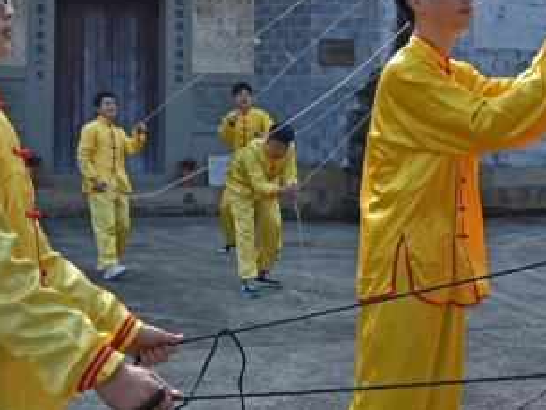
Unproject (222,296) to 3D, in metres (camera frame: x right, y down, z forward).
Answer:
(-0.39, 0.69, 7.38)

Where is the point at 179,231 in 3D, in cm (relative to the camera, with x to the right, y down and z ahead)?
(-109, 31, 1119)

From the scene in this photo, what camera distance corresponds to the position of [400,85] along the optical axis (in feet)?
10.2

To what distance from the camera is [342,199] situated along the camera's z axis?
1303cm

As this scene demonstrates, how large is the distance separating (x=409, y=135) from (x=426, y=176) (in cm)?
15

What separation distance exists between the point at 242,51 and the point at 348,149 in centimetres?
206

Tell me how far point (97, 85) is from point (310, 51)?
2.96m

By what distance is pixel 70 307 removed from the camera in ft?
6.09

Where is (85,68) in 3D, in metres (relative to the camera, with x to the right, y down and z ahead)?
(-2.58, -1.86, 13.00)

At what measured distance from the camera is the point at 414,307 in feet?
10.1

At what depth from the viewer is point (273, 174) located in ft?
26.3

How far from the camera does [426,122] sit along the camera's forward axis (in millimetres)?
3042

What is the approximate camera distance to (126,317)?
211 cm

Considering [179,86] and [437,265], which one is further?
[179,86]

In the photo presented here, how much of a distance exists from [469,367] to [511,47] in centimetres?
958

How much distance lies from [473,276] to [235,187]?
15.4 feet

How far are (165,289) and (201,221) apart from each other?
4.65m

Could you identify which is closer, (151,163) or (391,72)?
(391,72)

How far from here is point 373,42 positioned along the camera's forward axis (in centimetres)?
1300

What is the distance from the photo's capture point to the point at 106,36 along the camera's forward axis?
1307 cm

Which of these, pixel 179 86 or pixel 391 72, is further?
pixel 179 86

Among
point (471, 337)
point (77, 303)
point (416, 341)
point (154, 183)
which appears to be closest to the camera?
point (77, 303)

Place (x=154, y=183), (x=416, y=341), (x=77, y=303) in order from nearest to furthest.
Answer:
(x=77, y=303), (x=416, y=341), (x=154, y=183)
